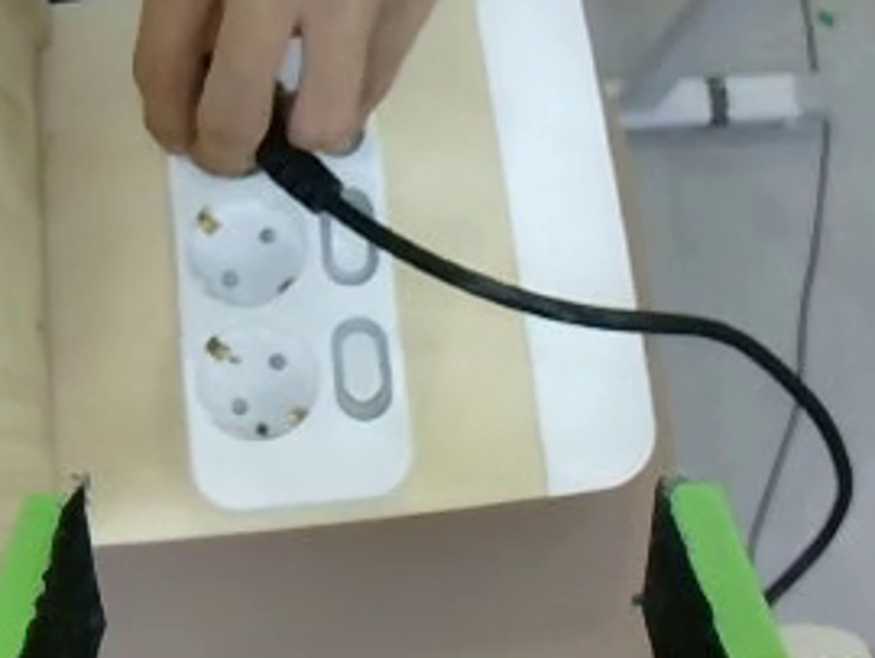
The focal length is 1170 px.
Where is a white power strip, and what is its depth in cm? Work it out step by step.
Position in the image: (293, 351)
Edge pixels: (183, 337), (396, 322)
Span in the image = sqrt((396 - 183)**2 + (337 - 322)**2) = 214 px
Actual span ~ 6.6 cm
Distance from the camera = focal length * actual span / span in the image = 1170 * 6.6 / 214 = 36.1 cm
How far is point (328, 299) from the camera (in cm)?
36.2
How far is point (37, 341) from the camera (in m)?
0.386
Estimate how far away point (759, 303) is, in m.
1.369
